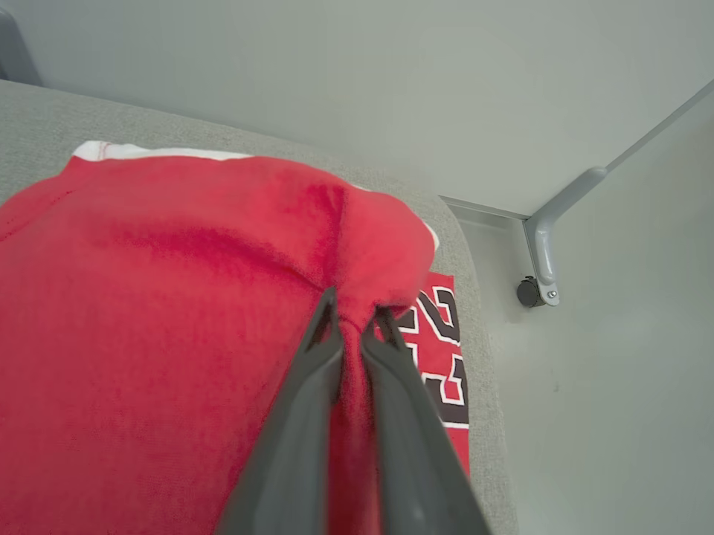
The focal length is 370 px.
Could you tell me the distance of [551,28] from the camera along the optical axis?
0.48m

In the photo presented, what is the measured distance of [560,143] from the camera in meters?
0.65

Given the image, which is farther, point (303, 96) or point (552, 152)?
point (552, 152)

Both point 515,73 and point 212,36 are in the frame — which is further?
point 515,73

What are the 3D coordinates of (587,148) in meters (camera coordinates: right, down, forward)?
(0.405, -0.210, 0.655)

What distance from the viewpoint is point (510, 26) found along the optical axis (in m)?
0.47

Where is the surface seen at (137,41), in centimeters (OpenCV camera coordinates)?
(-29.3, -30.2, 46.2)

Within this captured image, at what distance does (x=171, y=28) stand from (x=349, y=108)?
0.27 metres

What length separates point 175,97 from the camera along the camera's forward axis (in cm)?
53.9

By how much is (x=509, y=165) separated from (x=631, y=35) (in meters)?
0.26

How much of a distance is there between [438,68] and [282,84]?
0.741 feet

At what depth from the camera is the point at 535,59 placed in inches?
20.24

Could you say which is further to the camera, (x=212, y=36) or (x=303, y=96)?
(x=303, y=96)

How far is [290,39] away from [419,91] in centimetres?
20.1

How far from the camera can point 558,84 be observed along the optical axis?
0.55 metres

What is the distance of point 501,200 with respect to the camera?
2.572 feet

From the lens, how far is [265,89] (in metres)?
0.54
